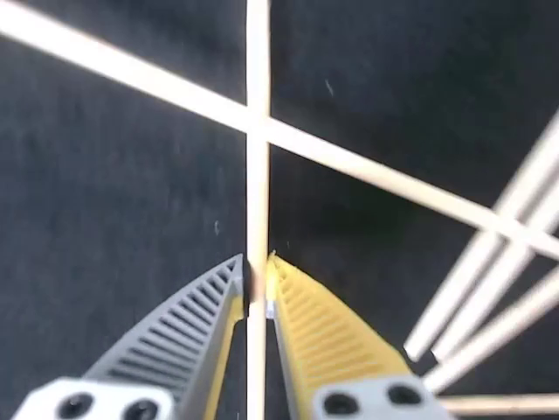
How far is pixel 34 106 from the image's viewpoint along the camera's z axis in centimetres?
11.8

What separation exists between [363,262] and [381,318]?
0.027 metres

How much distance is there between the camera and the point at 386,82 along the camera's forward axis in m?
0.115

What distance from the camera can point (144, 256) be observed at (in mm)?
141

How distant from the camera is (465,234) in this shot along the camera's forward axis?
0.449ft

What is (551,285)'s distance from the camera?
14.5 centimetres

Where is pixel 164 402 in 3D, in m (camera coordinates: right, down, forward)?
(-0.019, 0.035, 0.071)

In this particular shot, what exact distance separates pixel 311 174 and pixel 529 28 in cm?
7.2

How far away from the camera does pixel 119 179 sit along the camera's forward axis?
128 mm

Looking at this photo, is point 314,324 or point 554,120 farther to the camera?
point 554,120

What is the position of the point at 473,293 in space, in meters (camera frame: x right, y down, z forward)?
(0.075, 0.033, 0.146)

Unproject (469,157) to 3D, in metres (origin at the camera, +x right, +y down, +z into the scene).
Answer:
(0.063, -0.015, 0.125)

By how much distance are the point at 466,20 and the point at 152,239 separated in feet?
0.382

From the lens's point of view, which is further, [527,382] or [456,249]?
[527,382]

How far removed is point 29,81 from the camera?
115 millimetres

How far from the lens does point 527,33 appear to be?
10.9 centimetres

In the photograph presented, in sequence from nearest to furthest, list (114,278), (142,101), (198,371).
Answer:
(198,371)
(142,101)
(114,278)

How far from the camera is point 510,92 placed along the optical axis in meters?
0.116

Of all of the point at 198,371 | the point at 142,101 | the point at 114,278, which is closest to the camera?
the point at 198,371

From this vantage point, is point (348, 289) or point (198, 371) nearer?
point (198, 371)

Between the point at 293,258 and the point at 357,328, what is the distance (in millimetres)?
47

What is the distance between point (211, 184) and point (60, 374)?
110 millimetres

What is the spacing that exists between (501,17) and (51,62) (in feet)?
0.410
